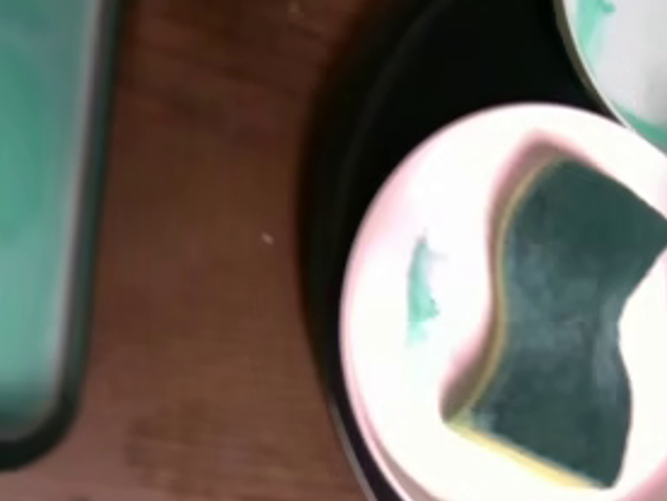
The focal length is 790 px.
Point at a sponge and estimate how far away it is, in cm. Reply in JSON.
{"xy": [578, 243], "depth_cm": 30.0}
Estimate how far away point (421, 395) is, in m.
0.310
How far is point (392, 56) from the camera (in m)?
0.323
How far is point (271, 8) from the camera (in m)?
0.319
